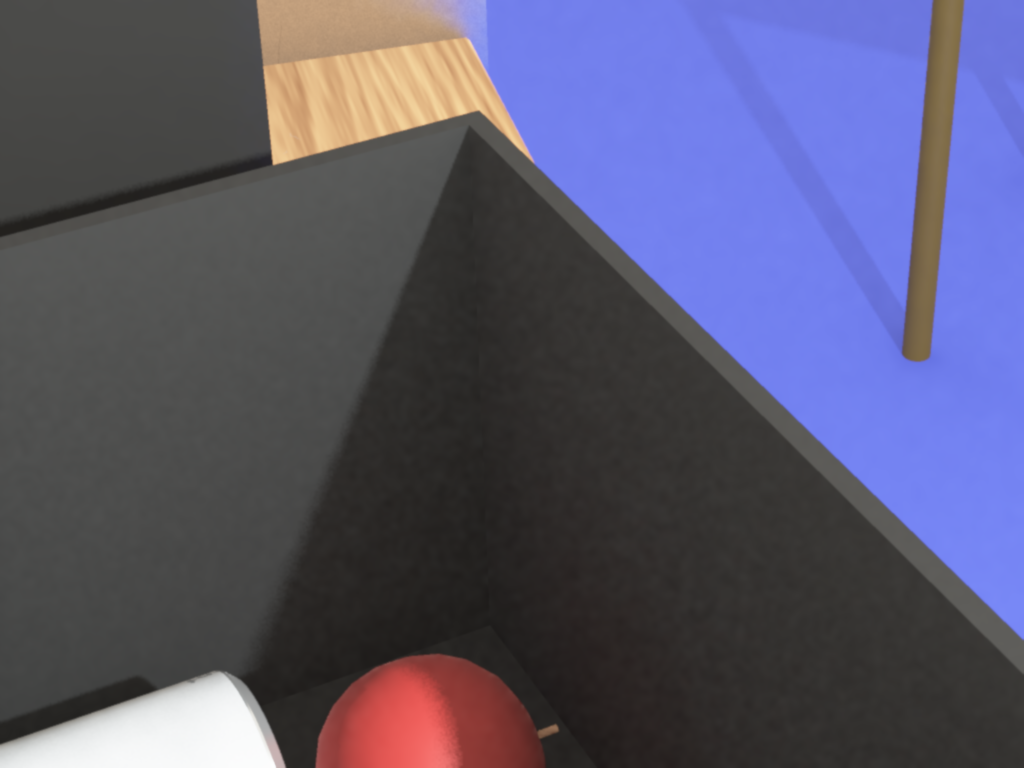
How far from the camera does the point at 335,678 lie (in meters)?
0.862

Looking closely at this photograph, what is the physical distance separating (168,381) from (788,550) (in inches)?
8.99

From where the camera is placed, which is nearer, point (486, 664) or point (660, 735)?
point (660, 735)

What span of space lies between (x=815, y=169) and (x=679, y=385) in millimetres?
1934

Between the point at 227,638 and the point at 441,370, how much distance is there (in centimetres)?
12.4

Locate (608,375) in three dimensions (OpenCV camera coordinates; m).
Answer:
(0.030, -0.003, 0.713)

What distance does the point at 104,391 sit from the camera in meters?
0.747

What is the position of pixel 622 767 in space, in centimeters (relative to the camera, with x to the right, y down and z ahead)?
(3.8, 13.2, 79.9)

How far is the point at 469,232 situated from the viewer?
782 millimetres

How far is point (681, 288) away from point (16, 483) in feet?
5.471

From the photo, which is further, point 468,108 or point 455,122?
point 468,108

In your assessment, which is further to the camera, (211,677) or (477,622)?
(477,622)

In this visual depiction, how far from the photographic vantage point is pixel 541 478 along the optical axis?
2.593ft

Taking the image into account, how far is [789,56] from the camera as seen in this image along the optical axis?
2.781 meters

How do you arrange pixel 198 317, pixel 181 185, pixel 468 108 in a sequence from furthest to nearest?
pixel 468 108 > pixel 181 185 > pixel 198 317

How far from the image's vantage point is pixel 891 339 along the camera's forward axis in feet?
7.531

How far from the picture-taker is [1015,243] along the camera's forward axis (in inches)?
95.75

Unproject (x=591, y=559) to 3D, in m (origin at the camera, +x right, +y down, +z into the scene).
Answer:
(0.026, 0.058, 0.770)

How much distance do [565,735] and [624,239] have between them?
1.650 m

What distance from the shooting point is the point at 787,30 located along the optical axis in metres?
2.836

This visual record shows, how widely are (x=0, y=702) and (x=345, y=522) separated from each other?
13.3cm

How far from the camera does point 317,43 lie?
126.5cm

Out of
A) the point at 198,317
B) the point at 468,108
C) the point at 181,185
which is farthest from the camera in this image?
the point at 468,108
